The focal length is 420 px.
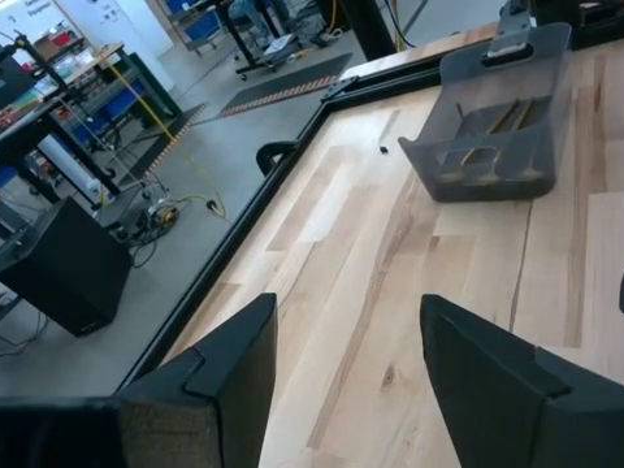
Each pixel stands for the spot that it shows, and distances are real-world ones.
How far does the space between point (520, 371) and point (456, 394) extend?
22 mm

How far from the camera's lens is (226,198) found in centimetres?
281.5

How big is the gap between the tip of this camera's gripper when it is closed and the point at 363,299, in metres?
0.30

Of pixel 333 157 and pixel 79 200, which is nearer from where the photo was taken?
pixel 333 157

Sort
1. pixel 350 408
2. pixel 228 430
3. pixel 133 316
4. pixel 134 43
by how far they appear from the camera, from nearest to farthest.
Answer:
pixel 228 430
pixel 350 408
pixel 133 316
pixel 134 43

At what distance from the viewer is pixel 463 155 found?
38.3 centimetres

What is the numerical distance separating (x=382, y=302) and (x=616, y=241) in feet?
0.62

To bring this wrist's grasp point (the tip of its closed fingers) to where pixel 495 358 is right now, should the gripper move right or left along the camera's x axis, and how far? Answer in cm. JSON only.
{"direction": "right", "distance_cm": 2.1}

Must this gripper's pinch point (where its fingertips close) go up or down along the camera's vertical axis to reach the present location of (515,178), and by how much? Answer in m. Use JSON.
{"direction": "up", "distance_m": 0.070}

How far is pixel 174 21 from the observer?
582.0 centimetres

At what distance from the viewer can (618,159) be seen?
375mm

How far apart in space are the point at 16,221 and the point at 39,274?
77.9 centimetres

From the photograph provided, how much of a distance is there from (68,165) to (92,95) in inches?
35.28

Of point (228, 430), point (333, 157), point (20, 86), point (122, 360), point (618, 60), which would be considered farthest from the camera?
point (20, 86)

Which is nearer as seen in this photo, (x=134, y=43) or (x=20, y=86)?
(x=20, y=86)

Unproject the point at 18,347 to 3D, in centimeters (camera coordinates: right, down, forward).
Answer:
(-186.2, 72.2, 263.8)

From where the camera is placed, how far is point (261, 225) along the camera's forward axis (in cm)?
59.0

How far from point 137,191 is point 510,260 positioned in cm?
358.6

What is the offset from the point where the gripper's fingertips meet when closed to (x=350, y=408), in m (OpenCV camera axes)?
(0.020, 0.115, 0.215)

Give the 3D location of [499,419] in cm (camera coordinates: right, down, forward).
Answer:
(3.1, 3.1, 6.9)

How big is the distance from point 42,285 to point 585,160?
2420mm

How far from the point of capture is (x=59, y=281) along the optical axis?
2.15 m

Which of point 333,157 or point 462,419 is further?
point 333,157

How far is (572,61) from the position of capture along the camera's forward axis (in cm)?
51.7

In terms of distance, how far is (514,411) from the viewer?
0.07 m

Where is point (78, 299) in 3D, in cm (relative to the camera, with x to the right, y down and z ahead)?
(-124.6, 35.0, 222.9)

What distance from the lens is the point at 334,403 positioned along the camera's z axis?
334 mm
